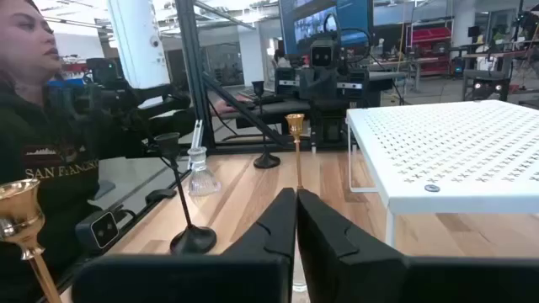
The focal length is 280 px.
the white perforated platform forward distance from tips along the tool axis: 6 inches.
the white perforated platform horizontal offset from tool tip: Right: 7 inches.
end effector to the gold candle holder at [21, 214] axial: 2 inches.
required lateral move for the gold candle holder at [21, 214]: Left.
